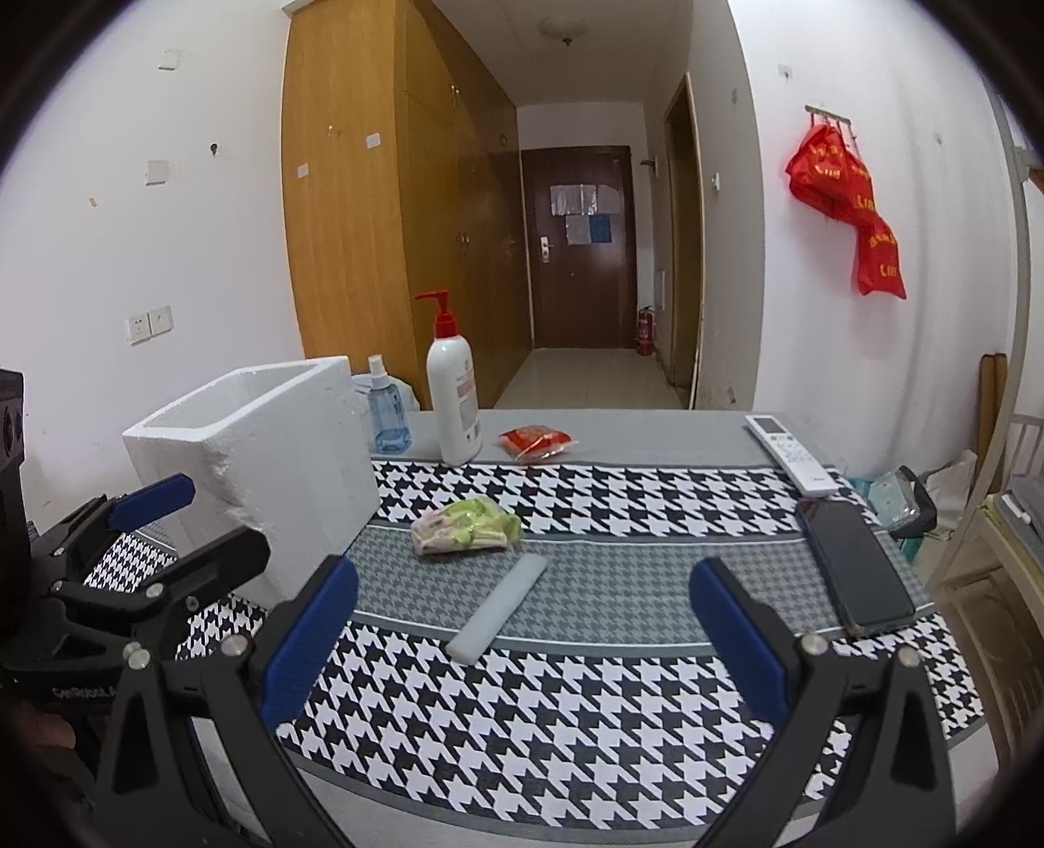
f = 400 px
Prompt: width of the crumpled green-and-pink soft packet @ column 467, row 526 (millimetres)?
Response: 44 millimeters

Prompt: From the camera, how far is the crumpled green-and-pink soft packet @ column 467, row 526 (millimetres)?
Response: 320 millimeters

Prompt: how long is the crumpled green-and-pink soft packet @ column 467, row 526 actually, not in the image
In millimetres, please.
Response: 92 millimeters

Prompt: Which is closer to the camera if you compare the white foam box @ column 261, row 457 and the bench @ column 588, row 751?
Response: the bench

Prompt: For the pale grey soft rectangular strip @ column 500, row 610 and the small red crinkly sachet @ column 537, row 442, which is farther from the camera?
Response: the small red crinkly sachet

